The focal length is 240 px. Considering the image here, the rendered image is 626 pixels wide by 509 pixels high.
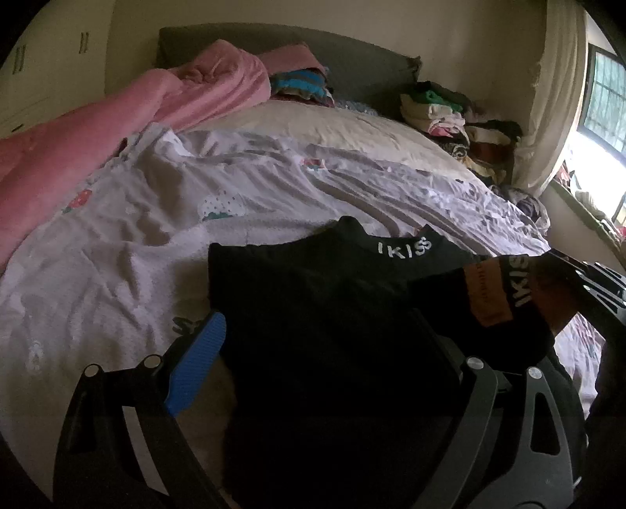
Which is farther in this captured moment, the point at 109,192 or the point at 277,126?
the point at 277,126

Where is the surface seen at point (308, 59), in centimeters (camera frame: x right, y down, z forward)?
(-3.0, -122.6, 120.3)

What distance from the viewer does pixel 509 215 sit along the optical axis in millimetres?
557

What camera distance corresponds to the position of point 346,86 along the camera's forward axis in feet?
4.948

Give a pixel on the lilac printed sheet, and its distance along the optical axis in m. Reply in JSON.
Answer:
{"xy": [117, 254], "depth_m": 0.174}

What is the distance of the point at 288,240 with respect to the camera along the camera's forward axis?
9.84 inches

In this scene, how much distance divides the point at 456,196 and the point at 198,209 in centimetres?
56.7

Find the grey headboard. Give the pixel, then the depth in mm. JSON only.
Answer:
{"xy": [372, 58], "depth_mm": 1413}

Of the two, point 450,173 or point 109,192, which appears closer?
point 109,192

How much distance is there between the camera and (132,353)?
13.0 cm

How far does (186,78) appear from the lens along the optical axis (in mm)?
801

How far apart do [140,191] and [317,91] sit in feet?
4.442

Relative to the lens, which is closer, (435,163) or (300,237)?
(300,237)

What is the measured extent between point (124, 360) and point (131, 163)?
0.401 meters

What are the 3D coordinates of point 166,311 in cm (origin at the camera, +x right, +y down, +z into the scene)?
(-11.9, 5.0, 16.6)

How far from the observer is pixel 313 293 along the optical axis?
18.1 centimetres

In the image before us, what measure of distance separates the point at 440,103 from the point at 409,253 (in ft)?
5.233

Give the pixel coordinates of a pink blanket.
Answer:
(98, 137)

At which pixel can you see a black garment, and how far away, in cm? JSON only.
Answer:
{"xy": [313, 282], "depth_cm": 18.9}

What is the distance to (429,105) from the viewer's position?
126.8 centimetres

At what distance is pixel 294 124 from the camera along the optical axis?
0.786m
